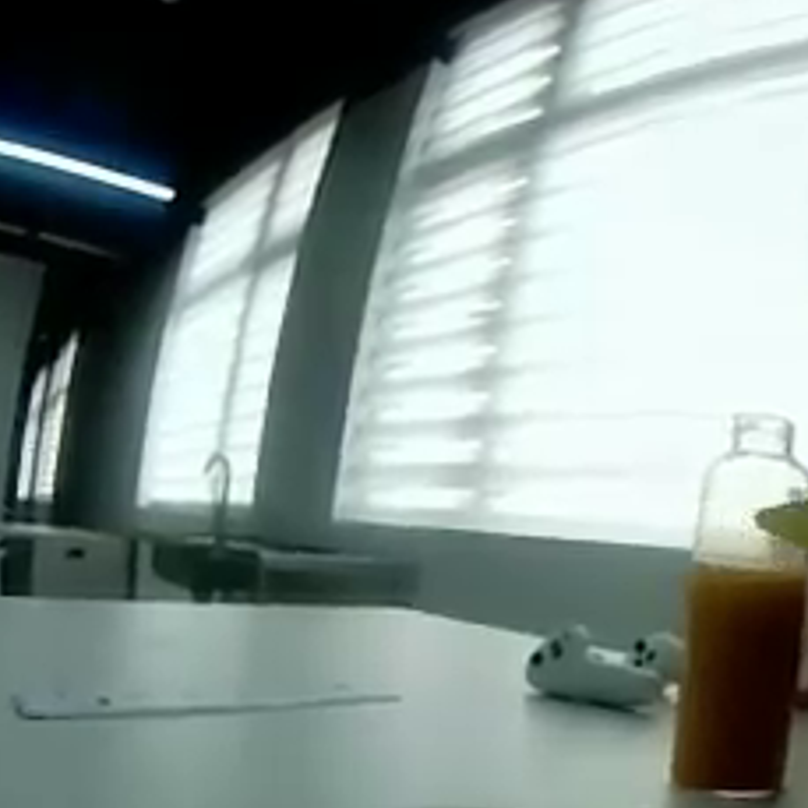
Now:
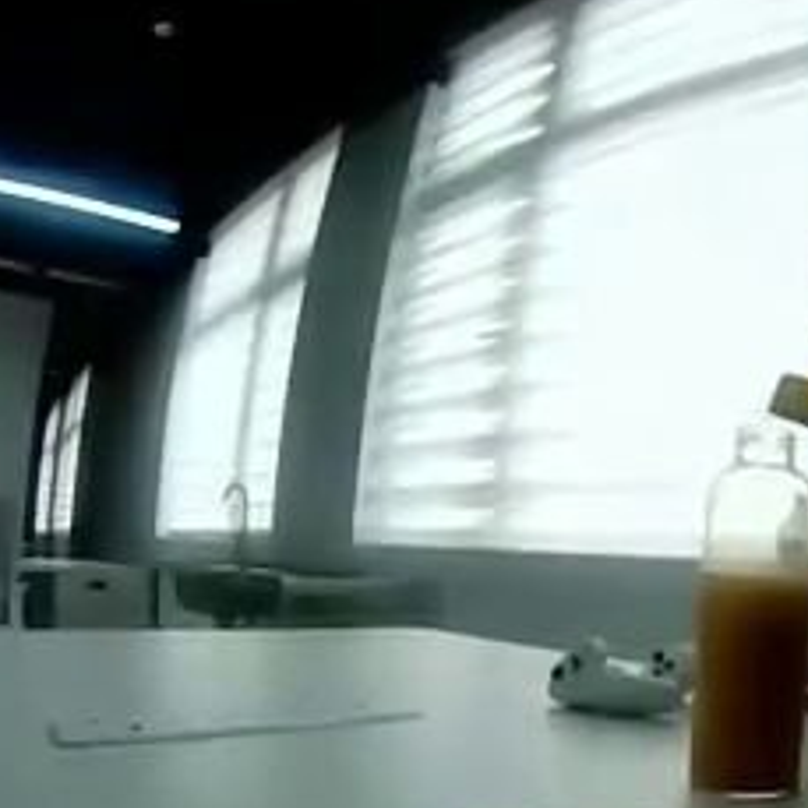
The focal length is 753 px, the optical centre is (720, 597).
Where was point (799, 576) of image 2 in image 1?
[791, 570]
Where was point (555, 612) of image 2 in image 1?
[534, 596]
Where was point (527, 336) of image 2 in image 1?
[517, 318]
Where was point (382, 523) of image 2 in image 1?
[364, 501]
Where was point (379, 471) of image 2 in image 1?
[362, 448]
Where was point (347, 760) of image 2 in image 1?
[321, 743]
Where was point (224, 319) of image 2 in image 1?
[214, 289]
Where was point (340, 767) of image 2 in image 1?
[314, 750]
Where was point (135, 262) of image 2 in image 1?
[128, 229]
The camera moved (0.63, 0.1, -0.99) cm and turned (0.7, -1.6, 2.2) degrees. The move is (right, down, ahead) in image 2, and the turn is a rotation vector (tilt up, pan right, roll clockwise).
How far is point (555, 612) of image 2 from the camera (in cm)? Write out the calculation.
Match in image 1: (534, 596)
Lens distortion: small
Corrected for the turn = (534, 596) rotated by (-0.7, 1.6, -2.2) degrees = (556, 612)
Parallax in x = 556 - 555 = 1 px, too small to triangulate
Depth by eye ≈ 166.4 cm
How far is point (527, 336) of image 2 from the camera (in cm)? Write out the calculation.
Match in image 1: (517, 318)
Lens distortion: too large to triangulate
Depth by eye ≈ 179.4 cm
